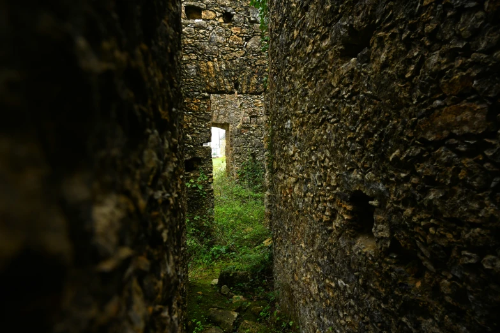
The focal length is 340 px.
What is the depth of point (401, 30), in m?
1.673
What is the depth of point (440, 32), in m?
1.523
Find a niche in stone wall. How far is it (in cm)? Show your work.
Position in the image: (362, 212)
Edge pixels: (357, 190), (367, 234)
Apparent size = √((367 - 357)² + (234 - 190)²) = 45 px
Real size ≈ 27.3 cm
Depth = focal length · real size / apparent size = 340 · 27.3 / 45 = 206.3 cm
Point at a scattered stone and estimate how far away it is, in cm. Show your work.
Position in the image: (234, 277)
Edge pixels: (218, 279), (251, 277)
Apparent size = √((251 - 218)² + (279 - 277)²) = 33 px
Real size ≈ 35.1 cm
Depth = focal length · real size / apparent size = 340 · 35.1 / 33 = 361.6 cm
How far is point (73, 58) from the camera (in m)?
0.987
